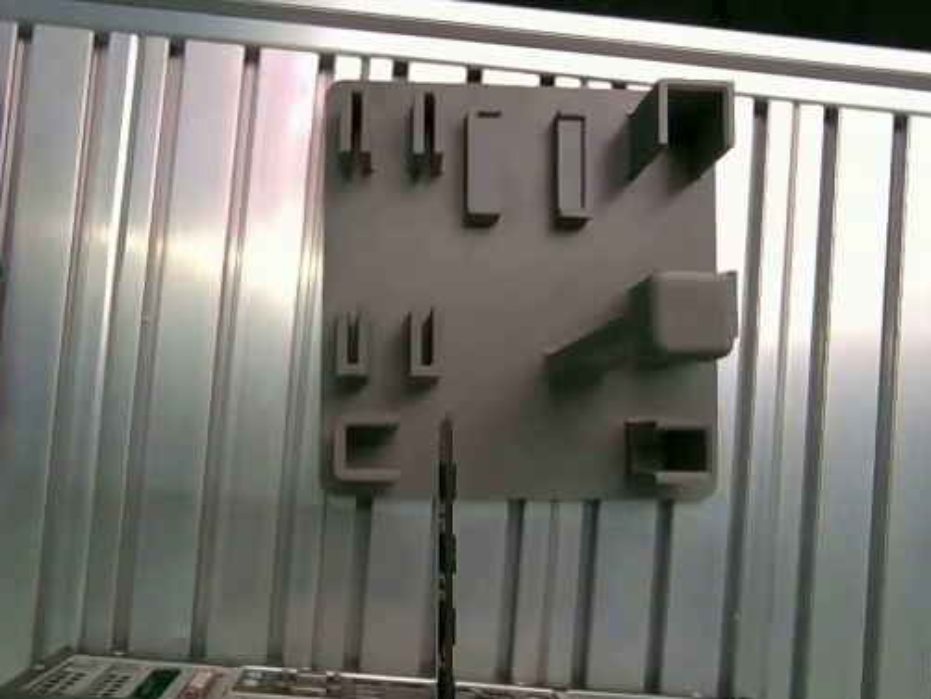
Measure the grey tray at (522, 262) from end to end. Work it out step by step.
True size ≈ 21.6 cm
Opposite edges: (528, 88), (528, 499)
Size in the image = 499 − 88 = 411 px
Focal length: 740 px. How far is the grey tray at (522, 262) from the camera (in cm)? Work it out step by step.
Depth = focal length × true size / size in the image = 740 × 21.6 / 411 = 38.9 cm
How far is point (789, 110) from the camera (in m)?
0.40
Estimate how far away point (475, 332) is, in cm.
37.9
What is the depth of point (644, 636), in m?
0.38
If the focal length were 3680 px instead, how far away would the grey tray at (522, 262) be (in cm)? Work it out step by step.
Depth = focal length × true size / size in the image = 3680 × 21.6 / 411 = 193.4 cm
